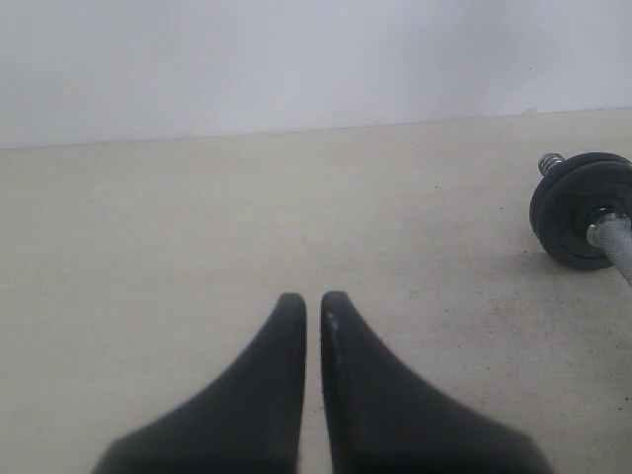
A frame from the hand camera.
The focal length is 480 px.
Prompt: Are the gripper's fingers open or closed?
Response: They look nearly closed, with just a narrow gap between them.

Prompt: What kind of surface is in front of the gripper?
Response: It's a plain, pale beige flat surface with a whitish area beyond its far edge.

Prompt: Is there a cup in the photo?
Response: No, there isn't one.

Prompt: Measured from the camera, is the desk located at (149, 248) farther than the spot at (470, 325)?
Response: Yes.

